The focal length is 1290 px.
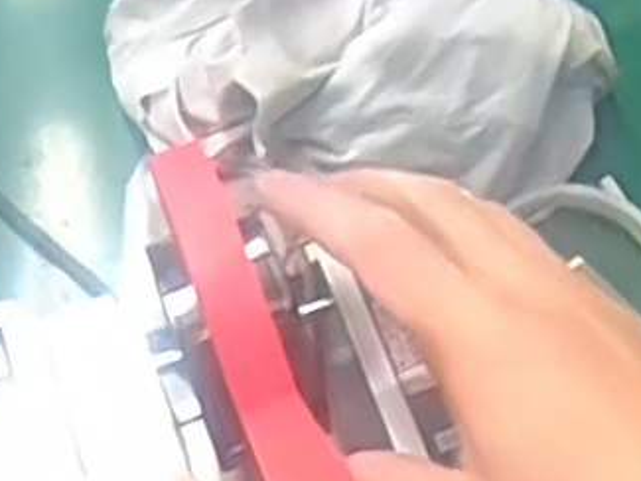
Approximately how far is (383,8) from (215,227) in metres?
0.187

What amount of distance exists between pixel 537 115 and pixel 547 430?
25.2 cm

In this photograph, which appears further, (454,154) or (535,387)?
(454,154)

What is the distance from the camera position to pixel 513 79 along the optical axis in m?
0.507

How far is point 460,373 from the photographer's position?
29.2 cm

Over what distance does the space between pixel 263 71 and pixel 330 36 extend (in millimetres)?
45

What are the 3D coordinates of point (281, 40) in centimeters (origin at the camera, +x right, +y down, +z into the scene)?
(-1.5, -7.6, 49.1)

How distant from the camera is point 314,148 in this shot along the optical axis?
20.05 inches

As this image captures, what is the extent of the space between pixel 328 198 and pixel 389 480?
0.070m

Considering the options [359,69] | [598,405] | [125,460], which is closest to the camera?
[598,405]

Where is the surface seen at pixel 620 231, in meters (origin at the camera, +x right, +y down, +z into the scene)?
(0.127, -0.004, 0.547)

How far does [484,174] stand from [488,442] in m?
0.240

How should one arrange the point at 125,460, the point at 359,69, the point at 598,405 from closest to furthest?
the point at 598,405 → the point at 125,460 → the point at 359,69

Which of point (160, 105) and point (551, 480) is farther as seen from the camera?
point (160, 105)

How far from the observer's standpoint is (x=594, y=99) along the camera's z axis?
1.869 ft

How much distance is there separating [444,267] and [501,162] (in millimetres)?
222

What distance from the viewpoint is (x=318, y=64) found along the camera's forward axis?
0.504 meters

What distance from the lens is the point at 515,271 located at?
304 millimetres

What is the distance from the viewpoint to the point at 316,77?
0.499 meters

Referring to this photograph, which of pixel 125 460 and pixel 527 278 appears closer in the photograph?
pixel 527 278

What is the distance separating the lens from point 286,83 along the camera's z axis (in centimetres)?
48.1

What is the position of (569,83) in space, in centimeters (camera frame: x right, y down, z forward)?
(10.4, -6.6, 53.8)

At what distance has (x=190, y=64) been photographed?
496 mm
